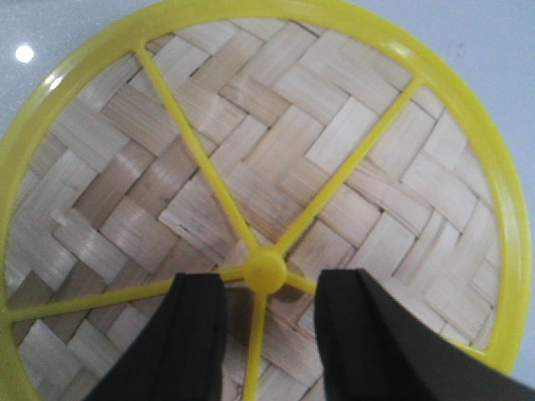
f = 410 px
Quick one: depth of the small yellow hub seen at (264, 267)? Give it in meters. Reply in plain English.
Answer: 0.13 meters.
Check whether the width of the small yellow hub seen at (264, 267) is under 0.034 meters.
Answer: yes
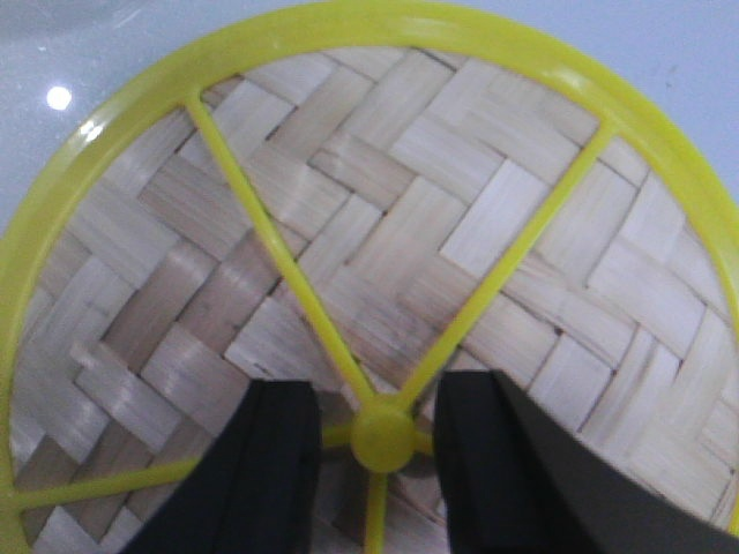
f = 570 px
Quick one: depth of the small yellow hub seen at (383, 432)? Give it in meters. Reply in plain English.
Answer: 0.12 meters.
